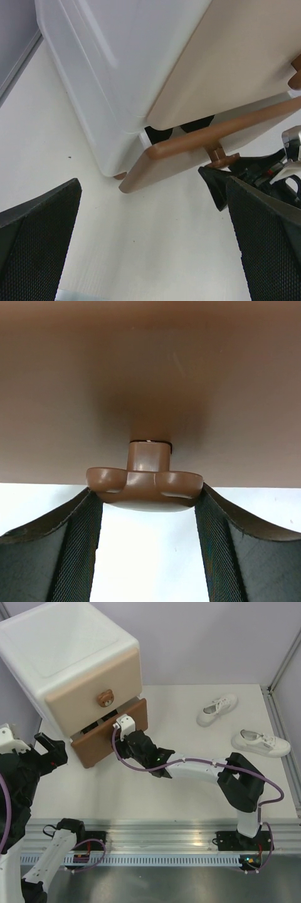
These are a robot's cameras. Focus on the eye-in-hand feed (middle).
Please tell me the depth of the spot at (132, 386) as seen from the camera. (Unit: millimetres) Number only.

84

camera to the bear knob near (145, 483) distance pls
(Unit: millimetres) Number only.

113

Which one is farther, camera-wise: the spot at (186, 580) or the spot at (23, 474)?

spot at (186, 580)

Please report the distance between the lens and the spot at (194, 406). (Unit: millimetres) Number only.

94

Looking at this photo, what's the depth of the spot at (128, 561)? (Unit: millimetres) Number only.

274

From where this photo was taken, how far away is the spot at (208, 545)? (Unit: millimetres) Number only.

117

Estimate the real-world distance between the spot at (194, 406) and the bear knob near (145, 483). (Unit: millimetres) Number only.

42

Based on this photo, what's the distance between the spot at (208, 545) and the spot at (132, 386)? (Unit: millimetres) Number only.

82

